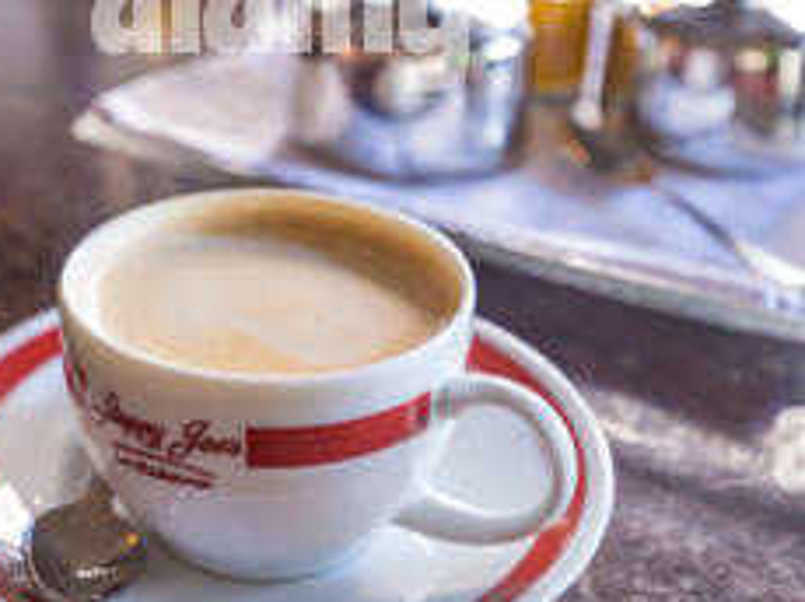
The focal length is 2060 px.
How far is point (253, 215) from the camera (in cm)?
55.1
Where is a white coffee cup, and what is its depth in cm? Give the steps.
Position in the image: (292, 425)
Endpoints: (68, 372), (575, 474)
Size in the image = √((575 - 68)² + (474 - 372)²) = 517 px
Real size ≈ 12.1 cm
Distance from the camera = focal length · real size / size in the image = 2060 · 12.1 / 517 = 48.2 cm
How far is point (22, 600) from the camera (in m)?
0.479
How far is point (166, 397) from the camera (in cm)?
47.6
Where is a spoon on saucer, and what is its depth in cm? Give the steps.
Position in the image: (82, 551)
Endpoints: (36, 596), (117, 512)
Size in the image = √((117 - 36)² + (596 - 512)²) = 117 px
Real size ≈ 2.8 cm
Distance from the camera = focal length · real size / size in the image = 2060 · 2.8 / 117 = 49.3 cm
